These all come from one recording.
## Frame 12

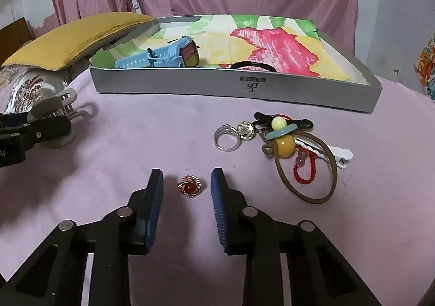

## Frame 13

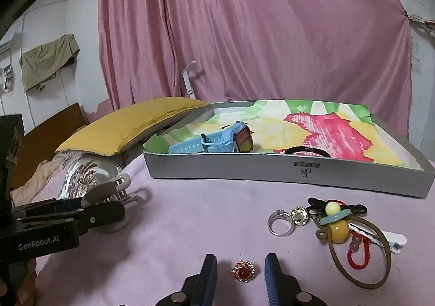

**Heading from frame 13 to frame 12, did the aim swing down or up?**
down

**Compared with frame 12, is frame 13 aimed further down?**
no

